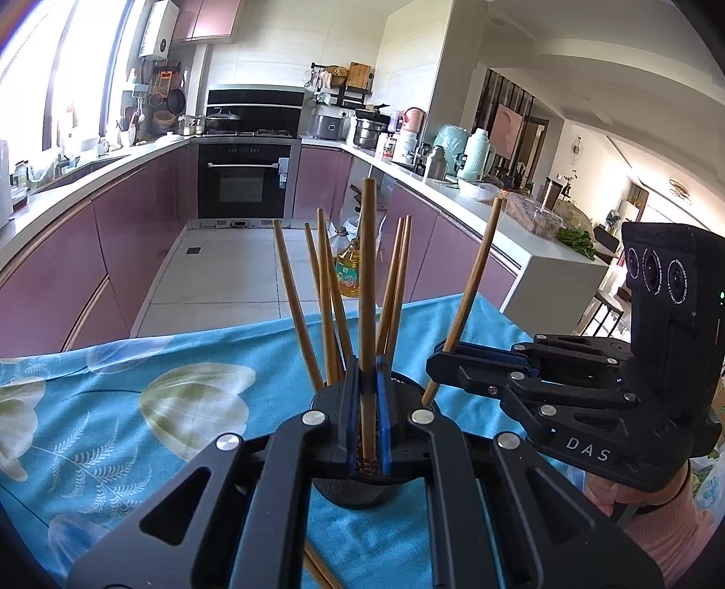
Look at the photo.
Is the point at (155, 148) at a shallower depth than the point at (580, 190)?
Yes
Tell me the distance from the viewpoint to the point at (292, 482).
0.05 metres
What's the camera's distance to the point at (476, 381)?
0.12 metres
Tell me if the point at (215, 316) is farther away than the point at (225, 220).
No
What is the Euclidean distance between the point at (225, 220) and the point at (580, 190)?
5.07 metres
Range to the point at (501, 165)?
3.25 metres
